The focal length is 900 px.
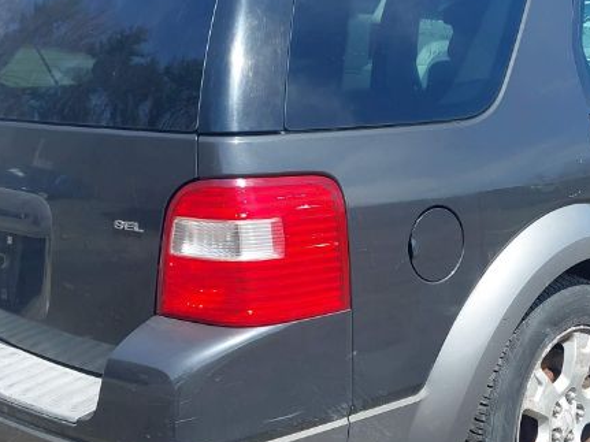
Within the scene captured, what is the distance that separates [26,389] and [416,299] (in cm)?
96

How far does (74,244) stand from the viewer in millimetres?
2211

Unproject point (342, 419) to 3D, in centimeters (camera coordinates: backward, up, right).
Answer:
(-211, -46, 11)

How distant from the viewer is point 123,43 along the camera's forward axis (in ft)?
7.36

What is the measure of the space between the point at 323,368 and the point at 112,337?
1.66ft

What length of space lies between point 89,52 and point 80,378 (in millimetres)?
808

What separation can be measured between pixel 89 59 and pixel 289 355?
92 centimetres

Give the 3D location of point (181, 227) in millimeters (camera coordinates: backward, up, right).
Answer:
(-2004, -15, -246)

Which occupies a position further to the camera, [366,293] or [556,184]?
[556,184]

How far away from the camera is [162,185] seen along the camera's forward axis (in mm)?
2027

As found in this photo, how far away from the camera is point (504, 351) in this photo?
237 centimetres

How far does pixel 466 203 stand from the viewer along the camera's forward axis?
7.35ft

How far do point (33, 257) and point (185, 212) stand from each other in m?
0.56

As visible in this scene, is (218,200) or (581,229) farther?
(581,229)

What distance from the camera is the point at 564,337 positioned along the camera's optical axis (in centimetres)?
260

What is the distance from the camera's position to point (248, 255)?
196cm

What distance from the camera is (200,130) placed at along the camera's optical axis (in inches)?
78.4

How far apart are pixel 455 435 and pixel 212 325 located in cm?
74

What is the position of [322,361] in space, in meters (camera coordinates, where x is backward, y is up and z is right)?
(-2.04, -0.32, 0.06)

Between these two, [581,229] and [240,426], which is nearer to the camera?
[240,426]

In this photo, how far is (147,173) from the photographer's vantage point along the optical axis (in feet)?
6.73
